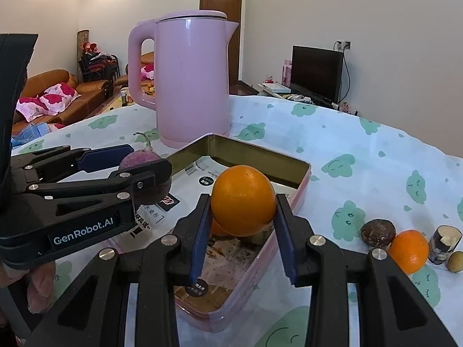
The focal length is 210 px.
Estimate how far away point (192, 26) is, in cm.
27.6
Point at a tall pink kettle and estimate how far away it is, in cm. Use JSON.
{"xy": [191, 84], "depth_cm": 31.7}
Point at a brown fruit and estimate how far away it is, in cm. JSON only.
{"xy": [378, 234], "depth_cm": 16.7}
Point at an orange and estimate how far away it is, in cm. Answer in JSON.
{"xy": [243, 204], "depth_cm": 9.9}
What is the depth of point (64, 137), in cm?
31.1
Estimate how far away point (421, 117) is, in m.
0.96
